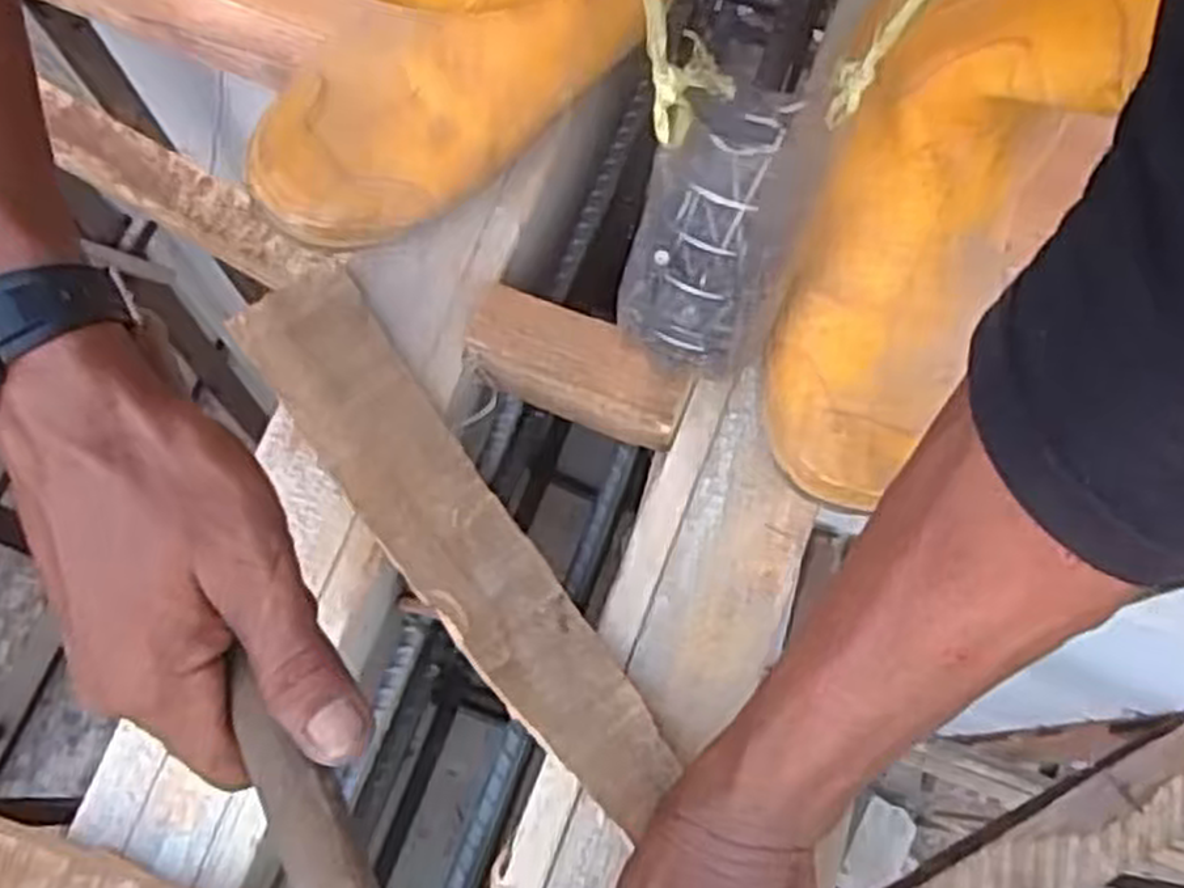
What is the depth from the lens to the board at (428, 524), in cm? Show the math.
Edges: (271, 291), (645, 828)
True span across the view: about 27.3 cm
Span in pixels = sqrt((645 - 271)^2 + (828 - 291)^2) = 654 px
Focal length: about 1030 px
Distance = focal length * true span / span in pixels = 1030 * 27.3 / 654 = 43.0 cm
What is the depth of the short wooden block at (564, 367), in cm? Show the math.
Edges: (469, 322), (683, 410)
True span across the view: about 10.6 cm
Span in pixels = sqrt((683 - 469)^2 + (410 - 322)^2) = 231 px
Distance = focal length * true span / span in pixels = 1030 * 10.6 / 231 = 47.3 cm
